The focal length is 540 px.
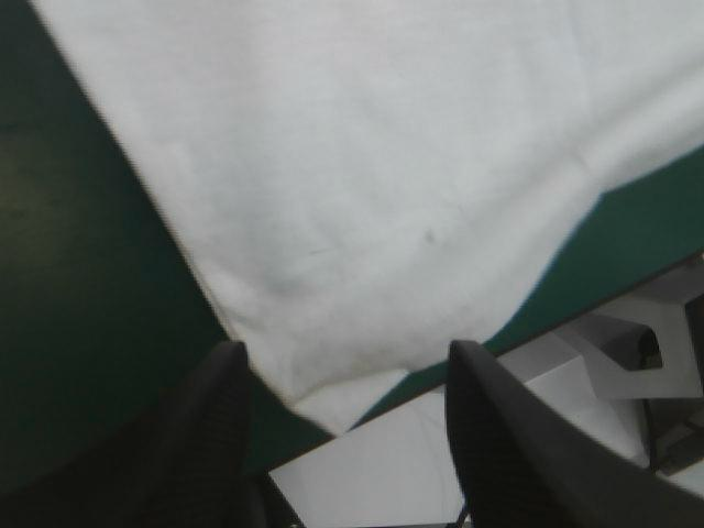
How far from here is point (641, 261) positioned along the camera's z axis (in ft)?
0.610

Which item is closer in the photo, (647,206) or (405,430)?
(647,206)

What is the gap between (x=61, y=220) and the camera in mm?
144

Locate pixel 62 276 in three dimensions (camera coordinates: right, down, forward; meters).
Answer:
(-0.077, 0.011, 0.149)

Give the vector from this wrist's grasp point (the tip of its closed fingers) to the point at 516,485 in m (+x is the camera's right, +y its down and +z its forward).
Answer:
(0.023, 0.004, -0.042)

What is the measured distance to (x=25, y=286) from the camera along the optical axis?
0.485 feet

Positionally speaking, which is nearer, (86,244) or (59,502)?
(59,502)

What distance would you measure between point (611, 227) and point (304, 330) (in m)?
0.105

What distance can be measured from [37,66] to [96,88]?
13 millimetres

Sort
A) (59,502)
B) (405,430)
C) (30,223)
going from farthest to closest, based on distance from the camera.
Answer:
(405,430) → (30,223) → (59,502)

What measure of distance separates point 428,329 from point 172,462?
11.0 cm

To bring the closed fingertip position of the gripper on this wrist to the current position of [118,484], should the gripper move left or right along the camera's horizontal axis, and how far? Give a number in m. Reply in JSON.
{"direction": "left", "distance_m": 0.029}

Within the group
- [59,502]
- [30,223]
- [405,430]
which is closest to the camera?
[59,502]

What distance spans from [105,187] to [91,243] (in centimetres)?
1.6

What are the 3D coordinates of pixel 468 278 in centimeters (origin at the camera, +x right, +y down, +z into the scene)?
(3.8, 1.3, 17.2)

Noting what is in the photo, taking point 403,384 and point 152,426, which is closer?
point 152,426

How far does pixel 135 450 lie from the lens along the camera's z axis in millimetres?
76

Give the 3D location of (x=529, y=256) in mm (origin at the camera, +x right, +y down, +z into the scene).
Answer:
(58, 6, 173)

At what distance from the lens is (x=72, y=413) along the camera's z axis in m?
0.163

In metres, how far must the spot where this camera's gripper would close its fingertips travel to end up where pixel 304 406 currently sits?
0.059

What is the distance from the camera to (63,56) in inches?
5.14

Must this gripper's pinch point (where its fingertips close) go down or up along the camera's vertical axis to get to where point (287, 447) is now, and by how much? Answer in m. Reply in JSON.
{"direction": "down", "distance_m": 0.039}

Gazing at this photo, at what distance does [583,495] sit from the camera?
65mm

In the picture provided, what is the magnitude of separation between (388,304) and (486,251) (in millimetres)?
35

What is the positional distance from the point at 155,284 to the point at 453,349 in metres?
0.087

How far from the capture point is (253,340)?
161 millimetres

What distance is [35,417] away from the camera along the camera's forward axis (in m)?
0.162
